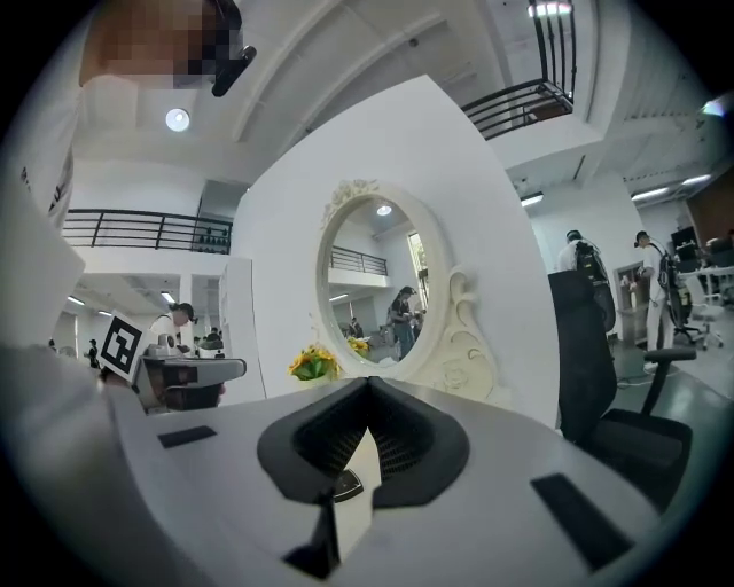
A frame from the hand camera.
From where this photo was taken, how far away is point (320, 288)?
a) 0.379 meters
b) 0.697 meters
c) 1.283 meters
b) 0.697 meters

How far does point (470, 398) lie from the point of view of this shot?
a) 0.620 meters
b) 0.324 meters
b) 0.324 meters

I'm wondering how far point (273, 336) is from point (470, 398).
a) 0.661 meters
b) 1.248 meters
b) 1.248 meters

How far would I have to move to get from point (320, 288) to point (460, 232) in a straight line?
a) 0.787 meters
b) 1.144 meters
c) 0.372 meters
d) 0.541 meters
d) 0.541 meters

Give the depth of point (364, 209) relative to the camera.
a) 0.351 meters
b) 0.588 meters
b) 0.588 meters

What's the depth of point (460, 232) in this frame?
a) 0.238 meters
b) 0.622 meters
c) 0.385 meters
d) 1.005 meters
c) 0.385 meters

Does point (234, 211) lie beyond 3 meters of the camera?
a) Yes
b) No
a) Yes

